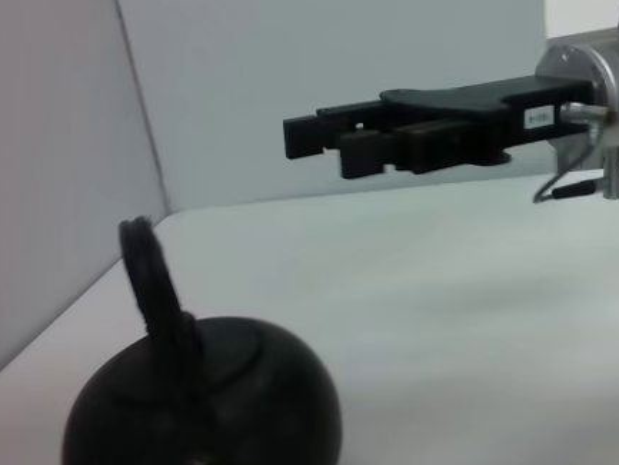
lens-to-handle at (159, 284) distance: 38.3 cm
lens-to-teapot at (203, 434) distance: 38.1 cm
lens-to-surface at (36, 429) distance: 55.7 cm
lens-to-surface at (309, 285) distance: 67.7 cm
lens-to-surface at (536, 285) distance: 60.3 cm
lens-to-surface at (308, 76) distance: 83.6 cm
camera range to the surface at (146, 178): 88.0 cm
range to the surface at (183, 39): 84.9 cm
